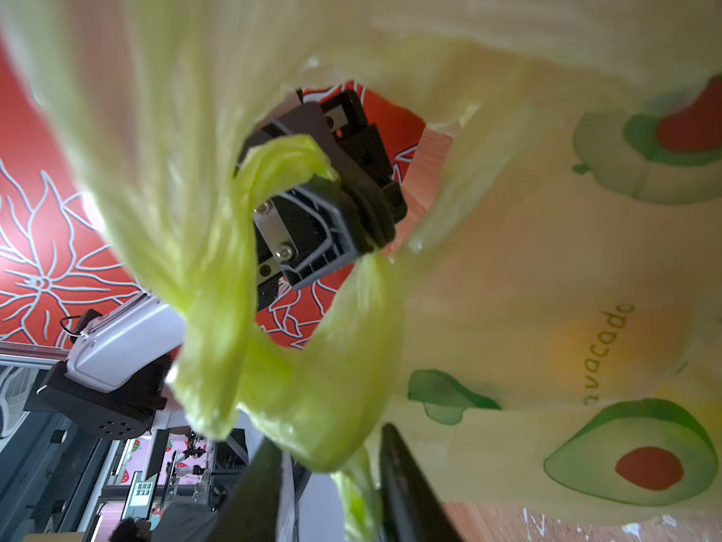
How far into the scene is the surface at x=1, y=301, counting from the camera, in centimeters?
Around 55.6 cm.
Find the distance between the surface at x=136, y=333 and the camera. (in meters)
The surface at x=136, y=333 sits about 0.275 m away.
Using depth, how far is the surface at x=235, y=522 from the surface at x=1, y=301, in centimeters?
Roughly 84.0 cm.
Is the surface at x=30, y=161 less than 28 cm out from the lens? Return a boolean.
False
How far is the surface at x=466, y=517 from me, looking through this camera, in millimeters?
The camera is 369 mm from the surface at x=466, y=517.
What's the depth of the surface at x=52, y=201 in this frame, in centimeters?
Approximately 52.2 cm.
